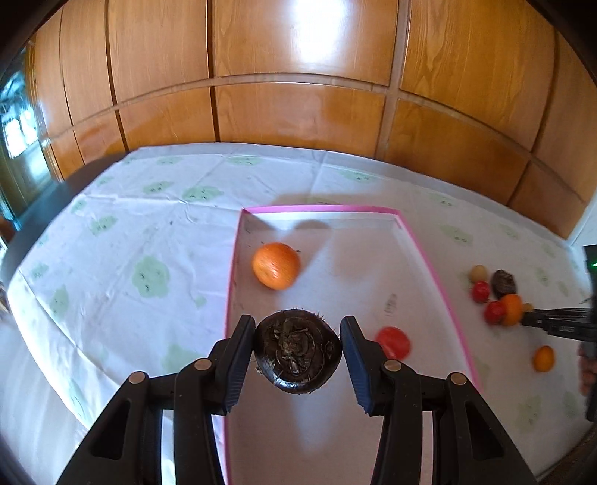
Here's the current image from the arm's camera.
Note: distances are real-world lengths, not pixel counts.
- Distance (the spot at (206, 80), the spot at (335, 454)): 643 mm
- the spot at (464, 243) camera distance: 278 mm
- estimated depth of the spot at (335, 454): 116 mm
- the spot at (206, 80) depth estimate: 370 mm
